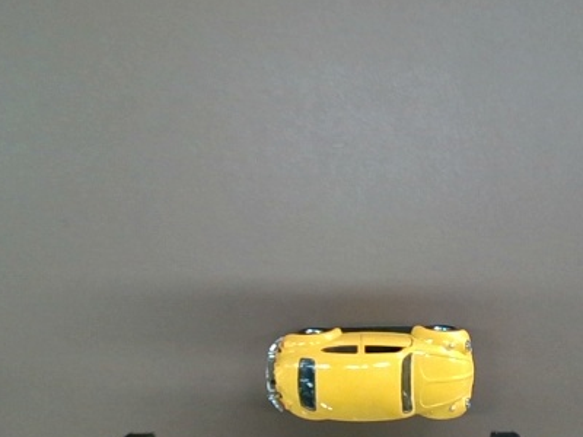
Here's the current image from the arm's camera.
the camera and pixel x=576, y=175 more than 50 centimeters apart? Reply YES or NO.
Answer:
NO
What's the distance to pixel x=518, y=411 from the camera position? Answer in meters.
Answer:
0.298 meters
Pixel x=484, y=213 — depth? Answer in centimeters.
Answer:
29.7 centimeters
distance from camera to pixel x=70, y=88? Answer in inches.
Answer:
12.8 inches
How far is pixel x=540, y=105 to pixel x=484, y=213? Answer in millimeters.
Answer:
65 millimeters
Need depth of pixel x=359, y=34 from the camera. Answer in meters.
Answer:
0.303 meters
